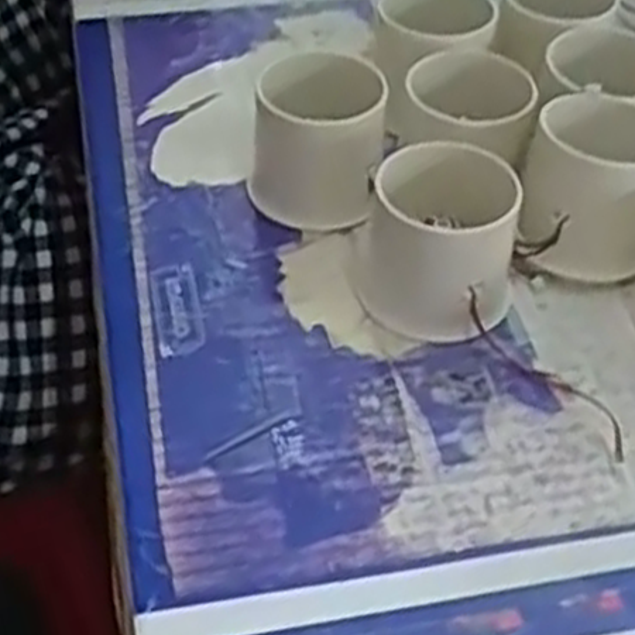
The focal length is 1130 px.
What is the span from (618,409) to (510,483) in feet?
0.17

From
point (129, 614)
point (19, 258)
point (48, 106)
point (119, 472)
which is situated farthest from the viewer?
point (48, 106)

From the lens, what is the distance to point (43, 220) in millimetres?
612

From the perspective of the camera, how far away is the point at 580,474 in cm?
36.8

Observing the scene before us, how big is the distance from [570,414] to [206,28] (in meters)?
0.27

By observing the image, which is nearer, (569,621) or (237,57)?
(569,621)

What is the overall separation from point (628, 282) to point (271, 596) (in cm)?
18.8

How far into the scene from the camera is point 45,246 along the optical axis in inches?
24.03

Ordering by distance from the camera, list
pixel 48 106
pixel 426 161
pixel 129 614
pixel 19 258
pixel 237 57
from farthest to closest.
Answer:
pixel 48 106, pixel 19 258, pixel 237 57, pixel 426 161, pixel 129 614

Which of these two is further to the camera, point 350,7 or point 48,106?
point 48,106

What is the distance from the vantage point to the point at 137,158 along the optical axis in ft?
1.57

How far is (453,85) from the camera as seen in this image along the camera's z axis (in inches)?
18.15

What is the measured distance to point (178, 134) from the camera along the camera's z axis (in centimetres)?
49.5

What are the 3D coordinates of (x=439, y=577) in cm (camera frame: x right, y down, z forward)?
(3.6, 7.8, 34.0)

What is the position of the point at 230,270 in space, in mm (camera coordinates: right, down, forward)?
(-33, -18, 431)

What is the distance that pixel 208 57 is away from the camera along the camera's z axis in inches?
20.94

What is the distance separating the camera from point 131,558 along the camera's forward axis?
341 mm

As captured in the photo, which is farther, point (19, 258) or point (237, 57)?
point (19, 258)

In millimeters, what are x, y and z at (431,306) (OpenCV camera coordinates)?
(41, -4, 405)

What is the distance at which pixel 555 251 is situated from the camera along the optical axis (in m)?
0.42

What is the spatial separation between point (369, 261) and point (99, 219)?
0.374 feet

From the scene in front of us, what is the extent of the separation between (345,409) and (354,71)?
0.458 ft

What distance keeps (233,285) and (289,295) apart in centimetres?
2.2
